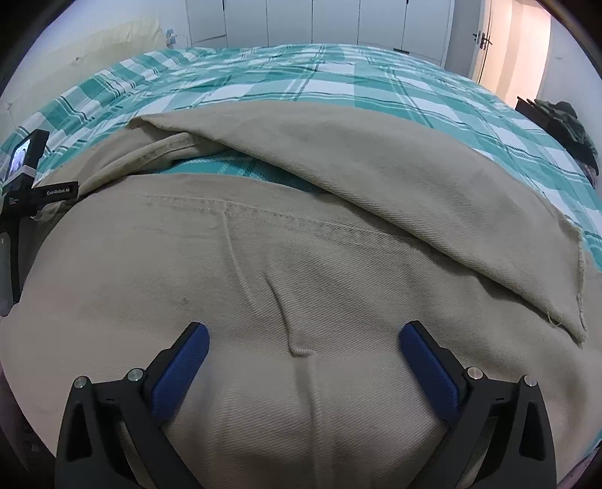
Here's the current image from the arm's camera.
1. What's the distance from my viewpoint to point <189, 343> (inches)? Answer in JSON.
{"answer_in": 3.2}
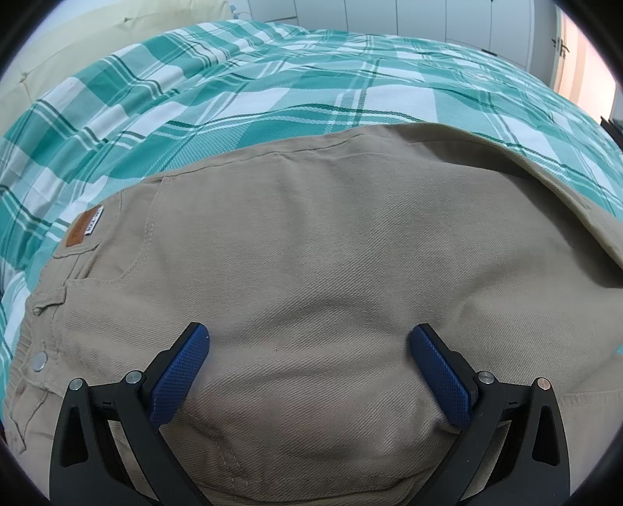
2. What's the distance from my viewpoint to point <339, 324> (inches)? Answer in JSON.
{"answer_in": 3.9}
